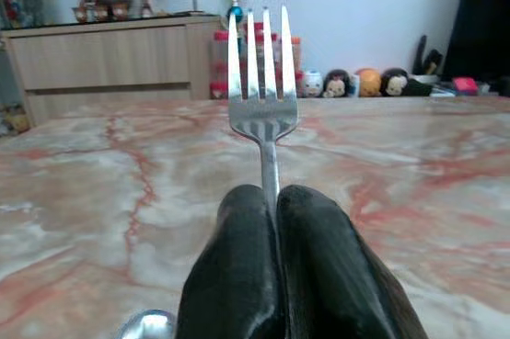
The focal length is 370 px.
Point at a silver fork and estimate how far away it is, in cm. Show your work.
Position in the image: (267, 118)
Endpoints: (229, 118), (297, 113)
Size in the image = sqrt((297 - 229)**2 + (118 - 113)**2) = 68 px
Real size ~ 2.3 cm
Distance = focal length * real size / size in the image = 370 * 2.3 / 68 = 12.5 cm
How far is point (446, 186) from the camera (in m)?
0.377
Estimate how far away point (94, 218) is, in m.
0.358
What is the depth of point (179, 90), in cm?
110.4
